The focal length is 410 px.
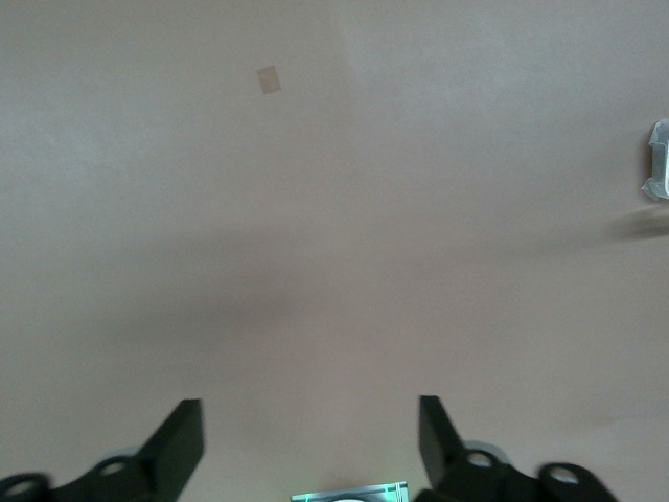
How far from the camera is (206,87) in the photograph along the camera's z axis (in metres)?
0.50

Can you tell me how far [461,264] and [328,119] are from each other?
0.856ft

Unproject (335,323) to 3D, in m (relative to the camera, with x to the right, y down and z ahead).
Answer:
(-0.004, 0.096, 0.574)

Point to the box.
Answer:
(659, 161)

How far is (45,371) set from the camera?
0.59 metres

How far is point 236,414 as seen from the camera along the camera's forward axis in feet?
2.00

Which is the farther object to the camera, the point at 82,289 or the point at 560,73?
the point at 82,289

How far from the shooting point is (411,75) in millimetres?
495

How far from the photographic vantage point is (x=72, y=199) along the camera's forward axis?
0.53 meters

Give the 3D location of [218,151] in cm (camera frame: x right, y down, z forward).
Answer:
(-15.1, -13.3, 51.5)

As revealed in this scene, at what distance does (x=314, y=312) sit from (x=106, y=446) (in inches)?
15.51

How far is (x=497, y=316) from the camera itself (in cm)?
57.4

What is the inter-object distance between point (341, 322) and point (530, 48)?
1.392ft

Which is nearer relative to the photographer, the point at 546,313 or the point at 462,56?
the point at 462,56

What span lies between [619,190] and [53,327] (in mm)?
802

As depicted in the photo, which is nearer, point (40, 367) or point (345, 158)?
point (345, 158)

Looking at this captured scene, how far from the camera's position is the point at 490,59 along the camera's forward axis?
1.610 feet

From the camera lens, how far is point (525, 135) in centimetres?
51.3
